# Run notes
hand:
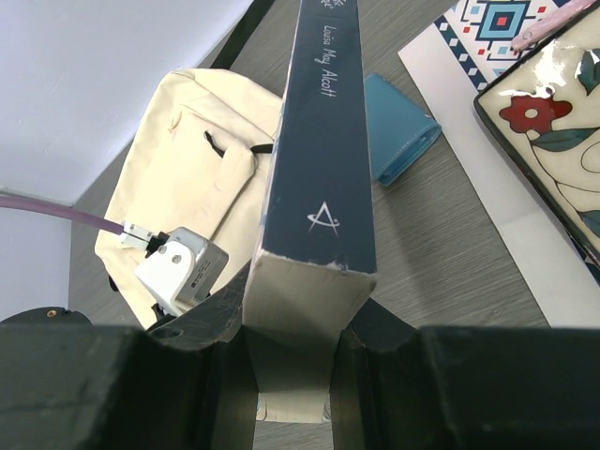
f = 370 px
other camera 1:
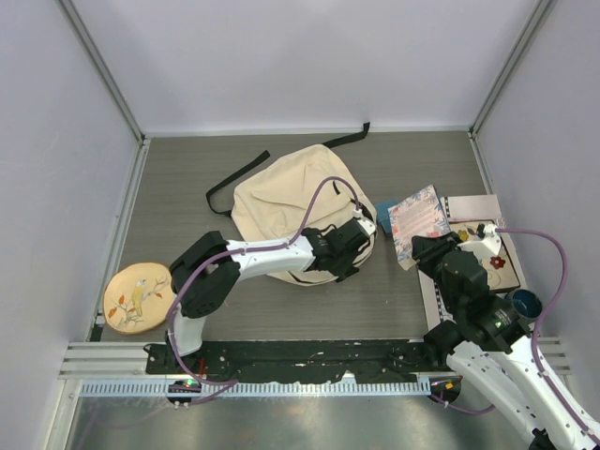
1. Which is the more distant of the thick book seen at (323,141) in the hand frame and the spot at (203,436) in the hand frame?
The thick book seen at (323,141) in the hand frame.
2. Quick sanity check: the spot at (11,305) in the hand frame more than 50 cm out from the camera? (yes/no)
Yes.
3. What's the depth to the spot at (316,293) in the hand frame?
~7.2 cm.
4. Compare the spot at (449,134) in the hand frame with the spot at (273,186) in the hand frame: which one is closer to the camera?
The spot at (273,186) in the hand frame.
